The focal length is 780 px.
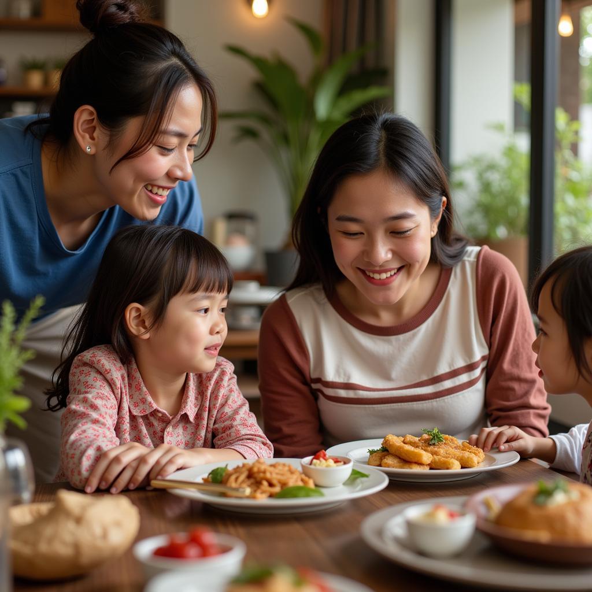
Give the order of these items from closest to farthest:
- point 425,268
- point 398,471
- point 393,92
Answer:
point 398,471 < point 425,268 < point 393,92

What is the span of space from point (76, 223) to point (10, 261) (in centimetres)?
20

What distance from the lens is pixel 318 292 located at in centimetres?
192

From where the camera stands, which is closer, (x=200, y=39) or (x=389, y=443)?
(x=389, y=443)

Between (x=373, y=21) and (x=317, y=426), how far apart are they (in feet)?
12.5

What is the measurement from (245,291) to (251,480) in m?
2.76

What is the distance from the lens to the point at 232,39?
18.4 feet

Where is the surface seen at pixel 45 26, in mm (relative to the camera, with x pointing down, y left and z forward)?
(-1898, 1768, 5523)

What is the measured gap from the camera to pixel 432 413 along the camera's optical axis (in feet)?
5.75

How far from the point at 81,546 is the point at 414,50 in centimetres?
433

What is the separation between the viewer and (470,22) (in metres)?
4.57

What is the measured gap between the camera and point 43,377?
8.30ft

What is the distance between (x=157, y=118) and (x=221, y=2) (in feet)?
13.7

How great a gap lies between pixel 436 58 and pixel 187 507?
13.1 ft

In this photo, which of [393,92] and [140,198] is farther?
[393,92]

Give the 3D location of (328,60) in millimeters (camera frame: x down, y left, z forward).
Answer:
(-1681, -230, 5602)

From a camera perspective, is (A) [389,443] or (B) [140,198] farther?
(B) [140,198]

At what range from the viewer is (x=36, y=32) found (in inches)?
223

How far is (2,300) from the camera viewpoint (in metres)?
2.02

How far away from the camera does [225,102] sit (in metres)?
5.66

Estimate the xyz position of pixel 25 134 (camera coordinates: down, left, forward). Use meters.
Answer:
(-0.39, 0.66, 1.91)

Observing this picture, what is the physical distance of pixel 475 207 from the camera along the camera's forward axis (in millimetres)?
4344

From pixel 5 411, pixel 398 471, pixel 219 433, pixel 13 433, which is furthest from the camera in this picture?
pixel 13 433
